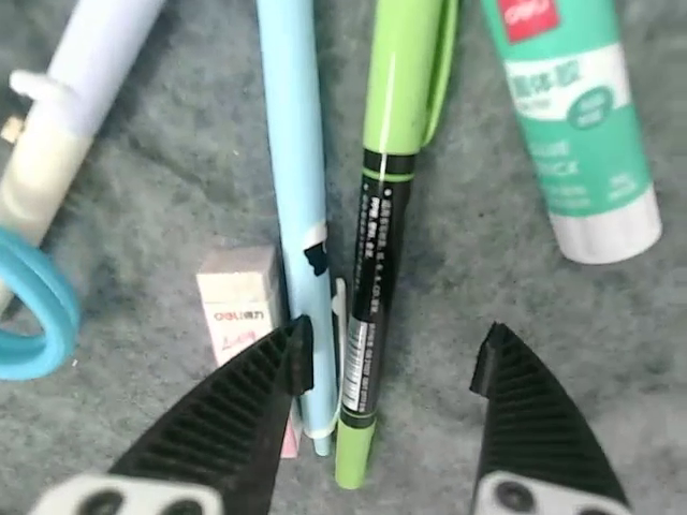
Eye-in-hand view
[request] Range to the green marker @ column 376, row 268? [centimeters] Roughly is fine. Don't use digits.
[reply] eleven centimetres
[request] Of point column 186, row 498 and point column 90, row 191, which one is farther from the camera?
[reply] point column 90, row 191
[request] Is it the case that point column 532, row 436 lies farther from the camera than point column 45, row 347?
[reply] no
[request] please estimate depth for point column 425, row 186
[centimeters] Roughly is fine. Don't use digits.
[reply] eleven centimetres
